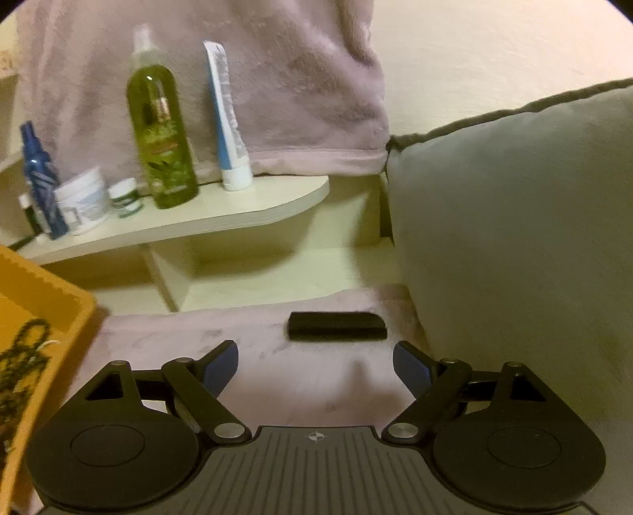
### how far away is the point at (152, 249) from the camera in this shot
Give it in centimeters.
24.3

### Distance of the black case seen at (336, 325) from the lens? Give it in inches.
8.9

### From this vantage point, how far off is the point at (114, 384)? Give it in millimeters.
72

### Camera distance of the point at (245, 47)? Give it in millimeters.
203

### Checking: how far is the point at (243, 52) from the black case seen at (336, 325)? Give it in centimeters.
25.1

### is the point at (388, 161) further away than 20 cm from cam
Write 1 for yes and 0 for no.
1

